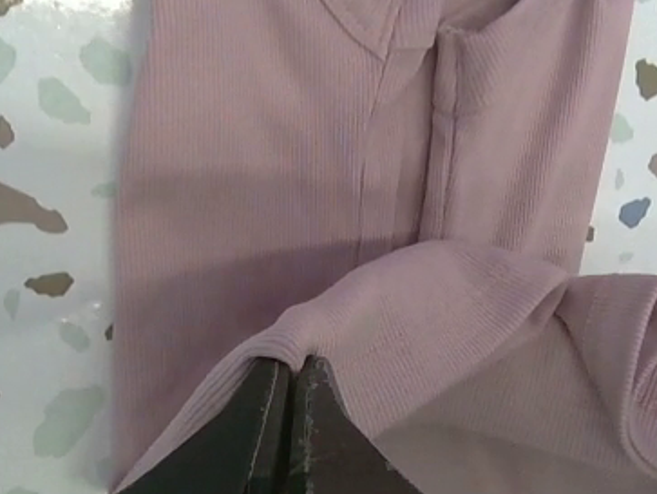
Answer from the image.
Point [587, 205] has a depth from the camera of 11.3 in.
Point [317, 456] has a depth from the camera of 3.5 in.
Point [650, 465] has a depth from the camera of 7.6 in.
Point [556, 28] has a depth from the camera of 10.3 in.
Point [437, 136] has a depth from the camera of 9.7 in.
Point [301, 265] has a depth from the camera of 9.4 in.
